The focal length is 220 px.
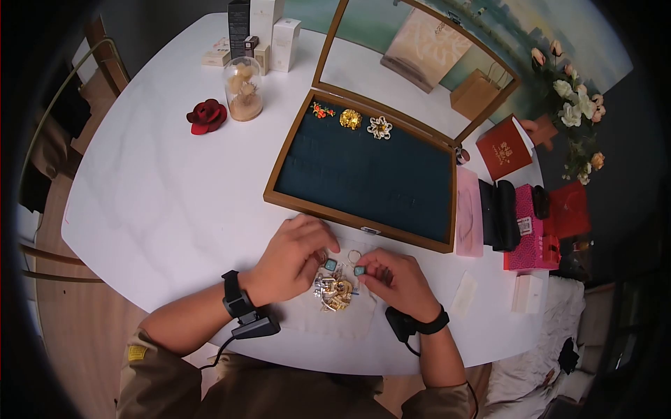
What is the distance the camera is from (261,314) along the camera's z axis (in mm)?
259

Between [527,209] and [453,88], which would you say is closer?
[527,209]

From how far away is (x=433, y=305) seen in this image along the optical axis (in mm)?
288

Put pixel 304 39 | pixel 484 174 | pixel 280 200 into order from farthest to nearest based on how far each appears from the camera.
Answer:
pixel 484 174, pixel 304 39, pixel 280 200

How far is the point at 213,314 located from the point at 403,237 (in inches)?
12.41

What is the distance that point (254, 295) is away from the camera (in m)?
0.247

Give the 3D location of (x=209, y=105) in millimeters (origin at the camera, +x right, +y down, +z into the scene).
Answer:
(-255, -214, 300)

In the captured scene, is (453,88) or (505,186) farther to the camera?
(453,88)

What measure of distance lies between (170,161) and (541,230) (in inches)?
33.81

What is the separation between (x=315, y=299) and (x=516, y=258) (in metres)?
0.494

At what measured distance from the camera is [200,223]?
29.1 cm

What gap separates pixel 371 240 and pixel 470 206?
0.834 ft

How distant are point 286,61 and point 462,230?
536mm

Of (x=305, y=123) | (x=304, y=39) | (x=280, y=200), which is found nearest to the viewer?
(x=280, y=200)

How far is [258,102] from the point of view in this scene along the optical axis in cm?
34.3

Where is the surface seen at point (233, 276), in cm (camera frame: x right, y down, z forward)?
(-15.5, 7.7, 26.1)

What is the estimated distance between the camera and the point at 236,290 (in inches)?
9.50

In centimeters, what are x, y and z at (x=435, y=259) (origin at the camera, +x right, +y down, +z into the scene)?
(17.7, 7.6, 39.8)

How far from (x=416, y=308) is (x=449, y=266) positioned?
0.168 meters

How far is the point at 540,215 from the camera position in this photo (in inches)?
14.40

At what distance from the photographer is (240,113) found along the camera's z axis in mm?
334

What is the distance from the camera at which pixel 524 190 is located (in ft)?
1.368

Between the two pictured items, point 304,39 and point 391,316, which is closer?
point 391,316
